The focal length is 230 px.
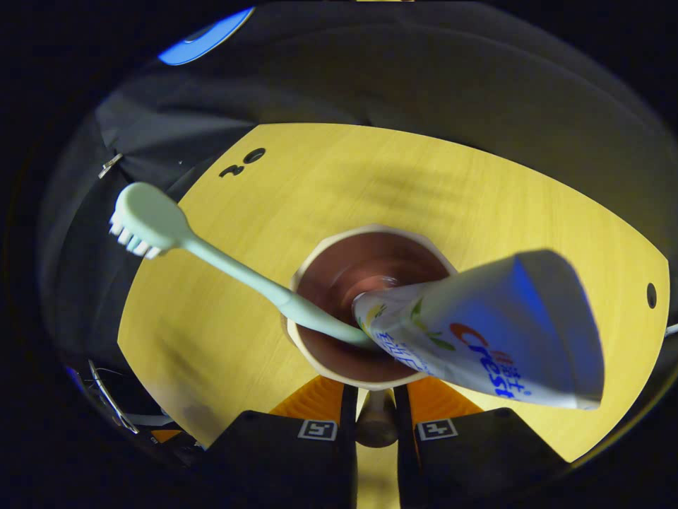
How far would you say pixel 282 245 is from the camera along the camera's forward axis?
0.979 ft

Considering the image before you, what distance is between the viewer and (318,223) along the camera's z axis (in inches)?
11.78

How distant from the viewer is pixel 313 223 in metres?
0.30

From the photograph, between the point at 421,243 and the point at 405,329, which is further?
the point at 421,243

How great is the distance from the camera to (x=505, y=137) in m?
0.22

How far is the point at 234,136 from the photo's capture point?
0.53 m

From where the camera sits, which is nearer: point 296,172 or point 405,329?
point 405,329

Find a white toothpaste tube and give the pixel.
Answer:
(498, 332)

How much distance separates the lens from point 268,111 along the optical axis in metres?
0.41

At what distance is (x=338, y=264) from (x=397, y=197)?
21.0 centimetres

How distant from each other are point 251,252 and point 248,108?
0.41 metres

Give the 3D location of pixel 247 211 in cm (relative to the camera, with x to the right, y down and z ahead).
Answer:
(-15.4, -8.2, 35.1)

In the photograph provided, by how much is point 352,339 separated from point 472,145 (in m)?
0.37

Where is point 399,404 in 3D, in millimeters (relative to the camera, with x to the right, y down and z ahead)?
(23, 73, 75)

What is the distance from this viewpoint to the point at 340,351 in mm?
104

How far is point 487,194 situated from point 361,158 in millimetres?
208

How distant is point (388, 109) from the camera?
0.29 m

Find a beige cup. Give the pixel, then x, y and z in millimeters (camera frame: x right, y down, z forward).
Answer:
[316, 356], at (-12, 51, 90)

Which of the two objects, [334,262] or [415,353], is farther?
[334,262]

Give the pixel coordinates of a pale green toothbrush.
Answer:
[202, 254]
